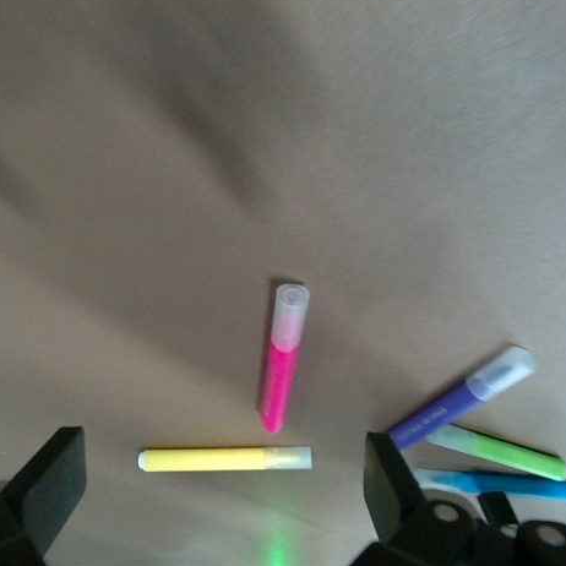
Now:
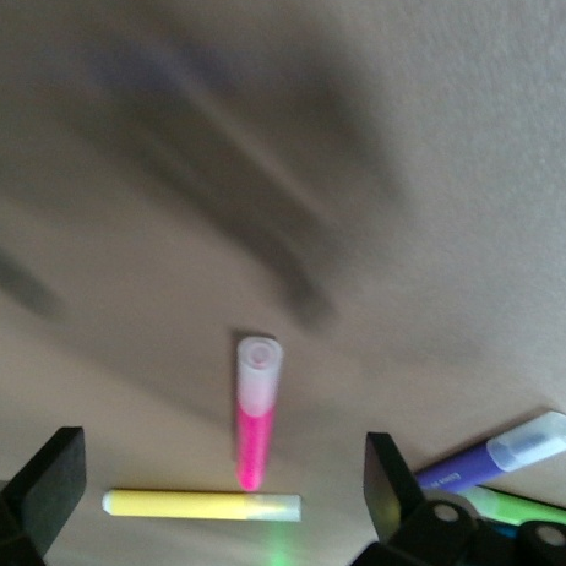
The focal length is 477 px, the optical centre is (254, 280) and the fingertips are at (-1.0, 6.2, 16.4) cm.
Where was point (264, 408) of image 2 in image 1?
[291, 356]
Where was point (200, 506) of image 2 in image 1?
[224, 459]
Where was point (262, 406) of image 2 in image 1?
[290, 354]
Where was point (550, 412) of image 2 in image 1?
[514, 347]
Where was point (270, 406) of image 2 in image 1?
[295, 353]
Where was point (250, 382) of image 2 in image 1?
[282, 331]
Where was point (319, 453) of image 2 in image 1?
[329, 401]
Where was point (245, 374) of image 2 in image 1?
[279, 323]
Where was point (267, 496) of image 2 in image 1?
[283, 449]
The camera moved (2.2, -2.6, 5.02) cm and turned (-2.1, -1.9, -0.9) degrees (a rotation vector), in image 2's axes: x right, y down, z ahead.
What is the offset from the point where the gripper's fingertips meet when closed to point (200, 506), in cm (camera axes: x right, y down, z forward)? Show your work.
In image 1: (224, 459)
Lens distortion: small
With the camera's turn undone = (224, 459) rotated by (2.1, 1.9, 0.9) degrees = (238, 439)
Disparity in y = 439 - 506 = -67 px
Pixels from centre = 439 - 280 = 159 px
Depth = (focal length · move down - pixels from centre · move ahead) / disparity = (477 · (-2.6) - 159 · 5.02) / (-67) = (-1240.2 - 798.18) / (-67) = -2038.38 / (-67) = 30.4 cm
Right of the camera = (x - centre x) · depth / focal length = (200 - 254) · 30.4 / 477 = -3.4 cm
Down from the camera = (y - centre y) · depth / focal length = (506 - 280) · 30.4 / 477 = 14.4 cm
From the fingertips = (right, down, depth) - fingertips = (-3.4, 14.4, 30.4) - (-1.0, 6.2, 16.4) = (-2.4, 8.2, 14.0) cm
Would closing now pinch that exact spot? no
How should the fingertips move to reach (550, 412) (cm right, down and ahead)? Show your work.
In image 1: (514, 347)
Lens distortion: small
With the camera's turn undone = (514, 347) rotated by (2.1, 1.9, 0.9) degrees = (533, 335)
Disparity in y = 335 - 412 = -77 px
Pixels from centre = 335 - 280 = 55 px
Depth = (focal length · move down - pixels from centre · move ahead) / disparity = (477 · (-2.6) - 55 · 5.02) / (-77) = (-1240.2 - 276.1) / (-77) = -1516.3 / (-77) = 19.7 cm
Right of the camera ≈ 12.4 cm
Down from the camera ≈ 5.5 cm
From the fingertips = (right, down, depth) - fingertips = (12.4, 5.5, 19.7) - (-1.0, 6.2, 16.4) = (13.4, -0.7, 3.3) cm
Would closing now pinch that exact spot? no
